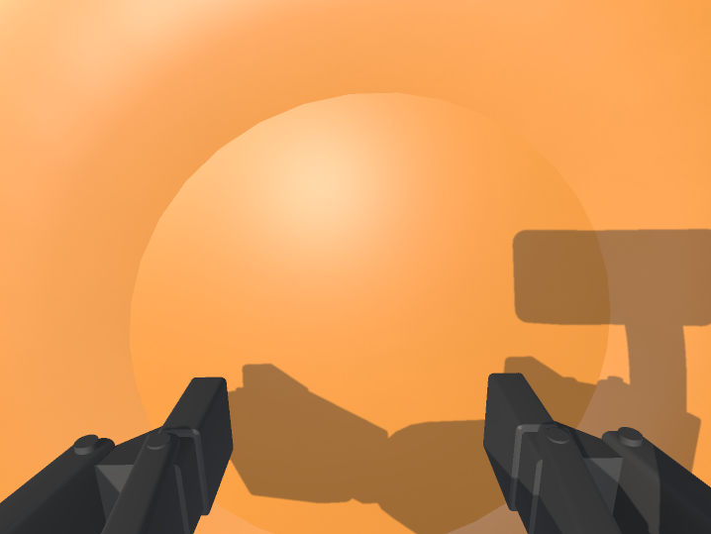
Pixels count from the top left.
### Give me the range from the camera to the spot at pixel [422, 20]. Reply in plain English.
Measured from the camera, the spot at pixel [422, 20] is 12.4 cm away.

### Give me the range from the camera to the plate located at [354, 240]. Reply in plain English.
Measured from the camera, the plate located at [354, 240] is 14.1 cm away.

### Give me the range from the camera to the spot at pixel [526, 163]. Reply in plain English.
Measured from the camera, the spot at pixel [526, 163] is 14.1 cm away.

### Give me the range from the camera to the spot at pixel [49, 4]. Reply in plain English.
Measured from the camera, the spot at pixel [49, 4] is 10.7 cm away.

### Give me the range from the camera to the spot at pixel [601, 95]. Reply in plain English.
Measured from the camera, the spot at pixel [601, 95] is 13.2 cm away.

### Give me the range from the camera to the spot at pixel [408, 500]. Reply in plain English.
Measured from the camera, the spot at pixel [408, 500] is 16.4 cm away.

